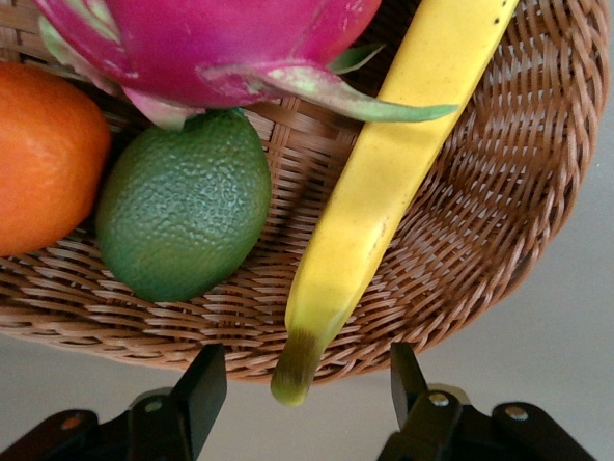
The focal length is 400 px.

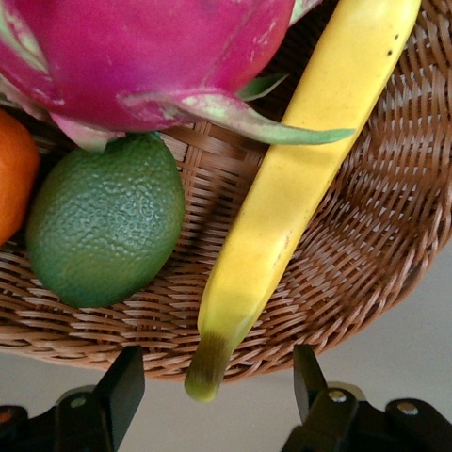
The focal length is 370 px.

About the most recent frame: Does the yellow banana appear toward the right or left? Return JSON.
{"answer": "right"}
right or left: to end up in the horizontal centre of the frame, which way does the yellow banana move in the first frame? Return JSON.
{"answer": "left"}
